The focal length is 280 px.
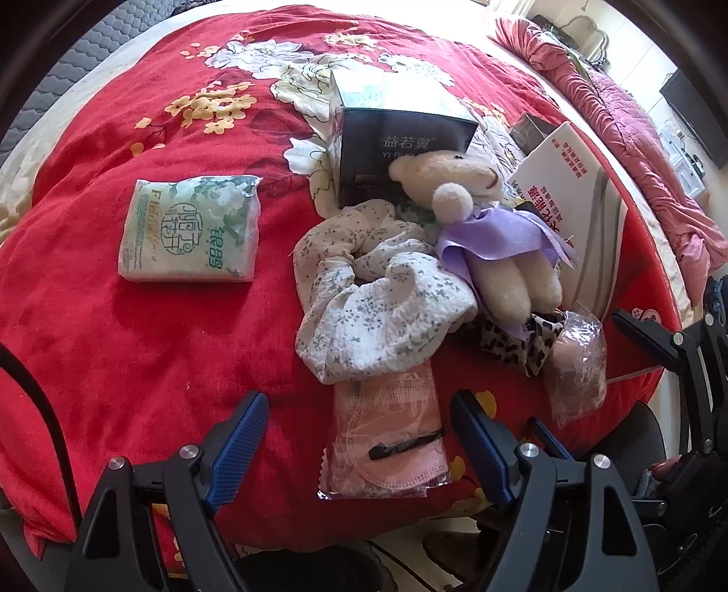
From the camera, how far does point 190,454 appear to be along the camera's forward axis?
68 millimetres

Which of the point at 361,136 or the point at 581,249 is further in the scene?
the point at 581,249

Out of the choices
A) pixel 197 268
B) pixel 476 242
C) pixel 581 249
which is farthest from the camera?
pixel 581 249

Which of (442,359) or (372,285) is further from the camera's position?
(442,359)

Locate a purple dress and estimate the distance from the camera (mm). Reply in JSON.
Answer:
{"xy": [491, 227], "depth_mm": 90}

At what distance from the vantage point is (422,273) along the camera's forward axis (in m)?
0.082

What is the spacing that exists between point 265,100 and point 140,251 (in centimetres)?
17.1

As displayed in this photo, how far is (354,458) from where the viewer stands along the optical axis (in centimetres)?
9.6

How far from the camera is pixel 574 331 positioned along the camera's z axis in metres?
0.119

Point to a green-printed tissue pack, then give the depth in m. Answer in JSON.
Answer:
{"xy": [191, 227], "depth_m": 0.107}

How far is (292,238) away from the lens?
0.478 ft

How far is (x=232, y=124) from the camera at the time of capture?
0.161 metres

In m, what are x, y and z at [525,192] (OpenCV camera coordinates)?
(0.129, -0.099, 0.176)

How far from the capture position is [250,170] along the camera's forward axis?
0.488 feet

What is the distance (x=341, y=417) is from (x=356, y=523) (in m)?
0.067

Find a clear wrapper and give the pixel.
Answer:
(386, 436)

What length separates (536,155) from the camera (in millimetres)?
154

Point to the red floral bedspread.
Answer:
(113, 328)

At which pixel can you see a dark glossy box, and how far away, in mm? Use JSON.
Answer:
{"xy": [401, 132], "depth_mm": 119}

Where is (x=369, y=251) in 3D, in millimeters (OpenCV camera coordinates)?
(4, -30, 123)

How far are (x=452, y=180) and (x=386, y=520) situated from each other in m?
0.169

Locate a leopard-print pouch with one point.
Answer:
[526,345]

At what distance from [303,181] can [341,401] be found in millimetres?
133
